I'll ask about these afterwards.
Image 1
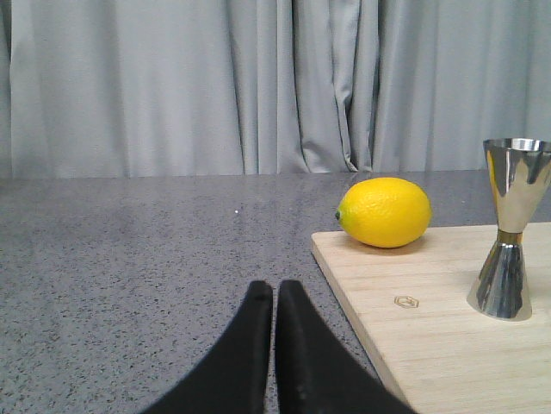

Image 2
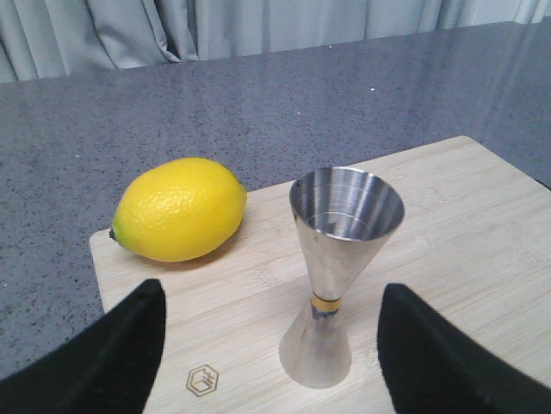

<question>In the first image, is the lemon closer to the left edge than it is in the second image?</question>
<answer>no</answer>
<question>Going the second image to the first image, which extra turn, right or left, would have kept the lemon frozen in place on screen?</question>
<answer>right</answer>
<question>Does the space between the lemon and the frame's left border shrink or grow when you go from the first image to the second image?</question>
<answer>shrink</answer>
